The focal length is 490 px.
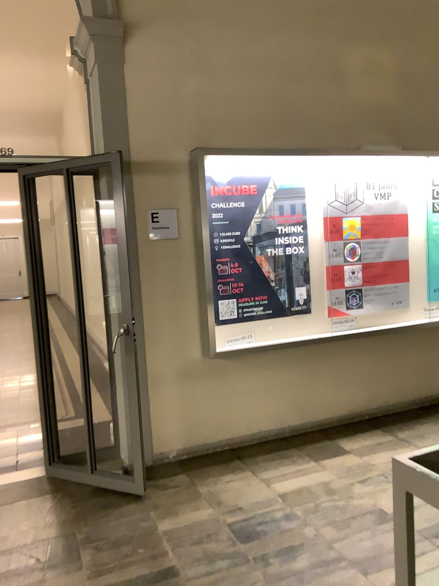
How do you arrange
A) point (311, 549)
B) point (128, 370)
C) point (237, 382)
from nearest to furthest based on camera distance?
point (311, 549) < point (128, 370) < point (237, 382)

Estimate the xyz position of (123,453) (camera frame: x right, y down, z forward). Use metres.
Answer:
(-0.64, 1.11, 3.26)

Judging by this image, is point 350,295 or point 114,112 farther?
point 350,295

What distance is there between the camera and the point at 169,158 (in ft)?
11.3

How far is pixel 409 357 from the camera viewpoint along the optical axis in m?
4.32

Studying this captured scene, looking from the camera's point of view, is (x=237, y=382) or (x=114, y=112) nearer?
(x=114, y=112)

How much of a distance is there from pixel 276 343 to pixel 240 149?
150 cm

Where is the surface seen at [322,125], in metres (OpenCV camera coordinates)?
(0.82, -1.27, 3.87)

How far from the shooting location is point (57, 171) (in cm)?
314

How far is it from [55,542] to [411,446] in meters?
2.46

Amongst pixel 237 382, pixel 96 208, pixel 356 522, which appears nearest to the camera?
pixel 356 522

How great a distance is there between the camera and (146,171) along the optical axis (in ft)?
11.1

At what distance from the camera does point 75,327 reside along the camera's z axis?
335 cm

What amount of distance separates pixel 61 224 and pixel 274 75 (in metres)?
1.93

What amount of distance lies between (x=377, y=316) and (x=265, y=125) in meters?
1.80

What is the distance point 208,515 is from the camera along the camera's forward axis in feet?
9.12

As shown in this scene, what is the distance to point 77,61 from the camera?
3543mm

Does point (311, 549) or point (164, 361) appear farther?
point (164, 361)

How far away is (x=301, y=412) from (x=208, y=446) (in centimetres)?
83

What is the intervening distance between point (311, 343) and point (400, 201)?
1438 mm

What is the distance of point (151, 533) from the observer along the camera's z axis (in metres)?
2.62

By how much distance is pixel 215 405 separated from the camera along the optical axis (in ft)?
12.0

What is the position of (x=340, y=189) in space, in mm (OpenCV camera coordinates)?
(982, -776, 3920)
